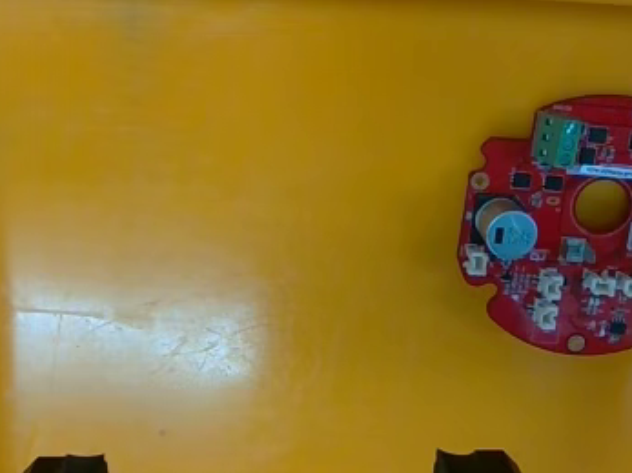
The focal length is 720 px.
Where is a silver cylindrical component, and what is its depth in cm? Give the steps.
Pixel: (507, 231)
Edges: (482, 206), (528, 252)
Apparent span = sqrt((528 - 482)^2 + (252 - 206)^2) = 65 px
True span: about 2.1 cm
Depth = focal length * true span / apparent span = 720 * 2.1 / 65 = 23.3 cm
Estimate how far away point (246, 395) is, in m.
0.284
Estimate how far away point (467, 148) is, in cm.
24.1
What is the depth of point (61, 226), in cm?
26.0
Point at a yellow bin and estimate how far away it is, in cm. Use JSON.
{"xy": [137, 93], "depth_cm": 24.0}
